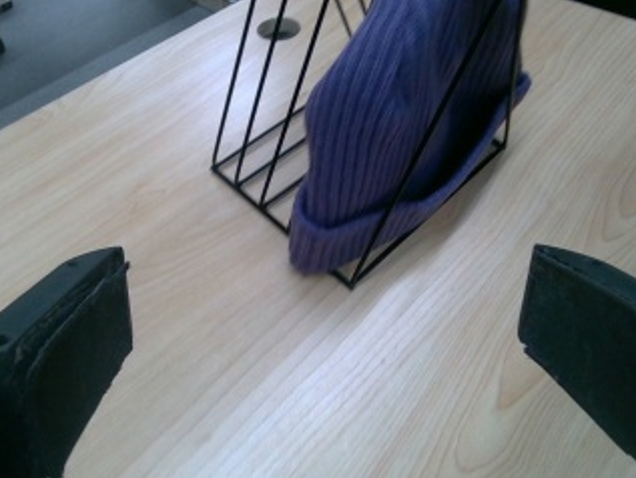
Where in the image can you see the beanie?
<398, 129>
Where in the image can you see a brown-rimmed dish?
Not in frame.
